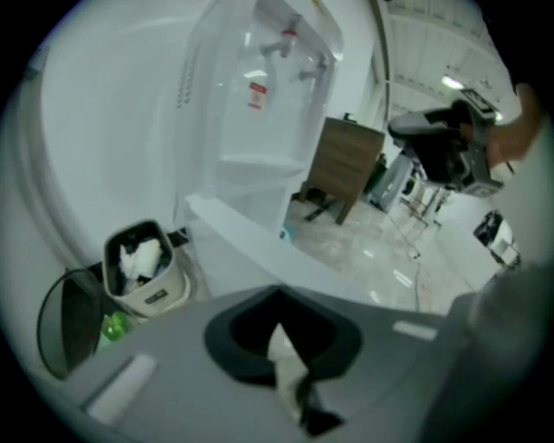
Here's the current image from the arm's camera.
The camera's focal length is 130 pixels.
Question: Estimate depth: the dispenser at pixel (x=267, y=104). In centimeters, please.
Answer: About 18.6 cm.

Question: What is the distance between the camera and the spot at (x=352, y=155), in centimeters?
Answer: About 76.3 cm.

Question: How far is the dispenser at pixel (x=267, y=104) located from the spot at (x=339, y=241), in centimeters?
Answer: About 85.8 cm.

